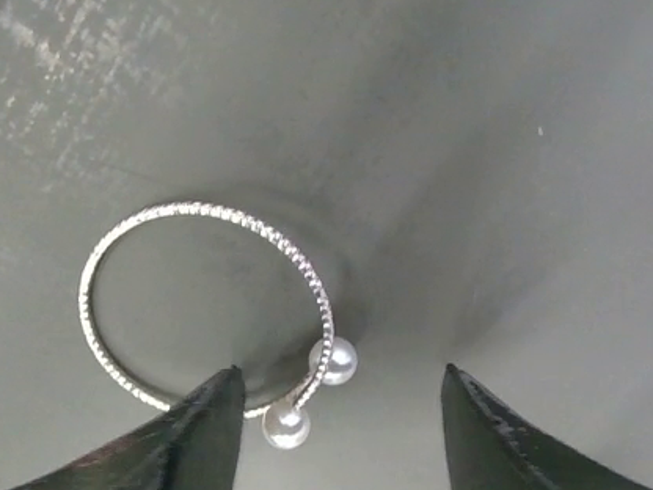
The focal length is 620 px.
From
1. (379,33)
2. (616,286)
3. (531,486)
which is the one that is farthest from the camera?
(616,286)

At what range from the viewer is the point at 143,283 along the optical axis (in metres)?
0.141

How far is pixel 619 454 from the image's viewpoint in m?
0.172

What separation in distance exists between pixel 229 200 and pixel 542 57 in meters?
0.070

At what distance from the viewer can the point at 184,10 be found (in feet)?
0.388

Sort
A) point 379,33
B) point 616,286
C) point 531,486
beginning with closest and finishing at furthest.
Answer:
point 531,486 → point 379,33 → point 616,286

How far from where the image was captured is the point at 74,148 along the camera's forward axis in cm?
12.7

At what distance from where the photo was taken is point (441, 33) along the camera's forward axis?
122 mm

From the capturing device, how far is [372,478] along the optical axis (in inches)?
6.72

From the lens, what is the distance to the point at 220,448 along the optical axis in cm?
12.5

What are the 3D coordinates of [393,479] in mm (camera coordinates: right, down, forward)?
(19, 68, 171)

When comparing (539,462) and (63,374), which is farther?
(63,374)

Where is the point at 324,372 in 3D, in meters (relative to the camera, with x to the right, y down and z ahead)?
(0.000, 0.031, 0.146)

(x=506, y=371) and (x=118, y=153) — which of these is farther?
(x=506, y=371)

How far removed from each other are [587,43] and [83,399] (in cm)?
14.1

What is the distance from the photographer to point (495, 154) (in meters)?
0.133

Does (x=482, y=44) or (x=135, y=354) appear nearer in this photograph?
(x=482, y=44)

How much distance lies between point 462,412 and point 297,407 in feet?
0.141

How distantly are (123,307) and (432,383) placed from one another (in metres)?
0.079

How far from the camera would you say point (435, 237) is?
5.51 inches

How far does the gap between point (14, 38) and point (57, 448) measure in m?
0.101

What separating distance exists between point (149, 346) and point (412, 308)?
0.064 metres

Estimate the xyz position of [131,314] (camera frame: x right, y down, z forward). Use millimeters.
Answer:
(-45, 16, 144)
